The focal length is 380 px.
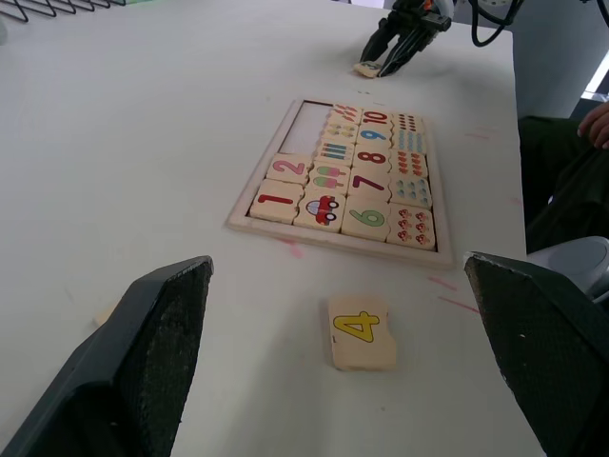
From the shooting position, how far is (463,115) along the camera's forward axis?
1.236 feet

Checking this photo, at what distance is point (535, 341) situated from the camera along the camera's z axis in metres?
0.07

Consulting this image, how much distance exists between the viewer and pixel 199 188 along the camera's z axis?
0.25m

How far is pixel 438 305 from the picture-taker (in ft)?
0.63

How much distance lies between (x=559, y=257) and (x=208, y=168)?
0.40 meters

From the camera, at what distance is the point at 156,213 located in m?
0.23

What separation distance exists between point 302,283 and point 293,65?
33.8 centimetres

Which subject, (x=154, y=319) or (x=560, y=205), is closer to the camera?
(x=154, y=319)

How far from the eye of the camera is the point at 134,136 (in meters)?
0.29

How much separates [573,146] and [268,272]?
0.86m

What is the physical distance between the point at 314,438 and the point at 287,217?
0.405 feet

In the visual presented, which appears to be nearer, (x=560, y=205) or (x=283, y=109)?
(x=283, y=109)

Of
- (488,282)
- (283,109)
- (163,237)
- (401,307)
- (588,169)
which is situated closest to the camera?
(488,282)

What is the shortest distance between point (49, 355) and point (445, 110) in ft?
1.25

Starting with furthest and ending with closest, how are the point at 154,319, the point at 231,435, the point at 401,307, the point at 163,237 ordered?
the point at 163,237 → the point at 401,307 → the point at 231,435 → the point at 154,319

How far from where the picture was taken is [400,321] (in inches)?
7.18

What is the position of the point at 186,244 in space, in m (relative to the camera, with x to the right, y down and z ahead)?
(-0.067, 0.010, 0.211)

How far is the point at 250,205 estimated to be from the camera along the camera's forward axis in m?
0.24

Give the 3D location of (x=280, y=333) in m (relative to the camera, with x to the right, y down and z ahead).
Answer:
(-0.012, 0.049, 0.172)

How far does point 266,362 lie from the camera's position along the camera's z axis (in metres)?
0.16

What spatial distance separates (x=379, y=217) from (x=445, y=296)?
0.06 metres

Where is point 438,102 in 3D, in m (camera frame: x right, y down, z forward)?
(0.141, -0.133, 0.397)
